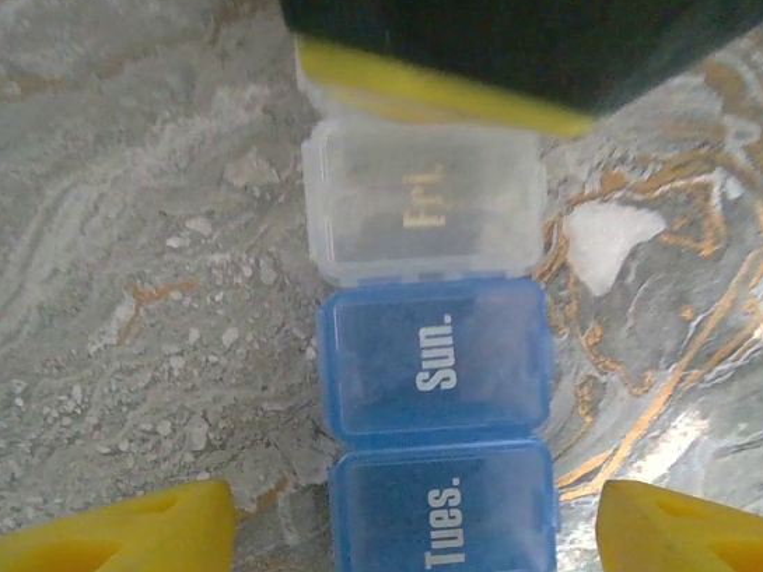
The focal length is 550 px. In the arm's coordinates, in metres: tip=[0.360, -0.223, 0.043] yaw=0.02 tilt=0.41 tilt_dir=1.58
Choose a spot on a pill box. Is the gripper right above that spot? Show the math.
Pill box: at (452, 520)
Where the gripper would land: (416, 504)
Offset right in the image ≈ 0.007 m
Offset up in the image ≈ -0.003 m
Image right, in the arm's axes = (cos(yaw), sin(yaw)) = (cos(0.02), sin(0.02)) = (1.000, 0.020)
Image up, in the arm's axes = (-sin(yaw), cos(yaw)) = (-0.020, 1.000)
Move = offset right · image right + offset up · image up = 0.007 · (1.000, 0.020) + (-0.003) · (-0.020, 1.000) = (0.007, -0.003) m
Goal = tip + move = (0.360, -0.223) + (0.007, -0.003) = (0.367, -0.226) m
Distance to move = √(0.007² + (-0.003)²) = 0.008 m
Lined up (within 0.02 m)? 0.008 < 0.02, so yes
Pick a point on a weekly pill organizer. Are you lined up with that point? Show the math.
Weekly pill organizer: at (424, 213)
Where the gripper would land: (416, 504)
Offset right in the image ≈ 0.002 m
Offset up in the image ≈ 0.053 m
Image right, in the arm's axes = (cos(yaw), sin(yaw)) = (cos(0.02), sin(0.02)) = (1.000, 0.020)
Image up, in the arm's axes = (-sin(yaw), cos(yaw)) = (-0.020, 1.000)
Move = offset right · image right + offset up · image up = 0.002 · (1.000, 0.020) + 0.053 · (-0.020, 1.000) = (0.001, 0.053) m
Goal = tip + move = (0.360, -0.223) + (0.001, 0.053) = (0.361, -0.170) m
Distance to move = √(0.001² + 0.053²) = 0.053 m
Lined up (within 0.02 m)? 0.053 ≥ 0.02, so no
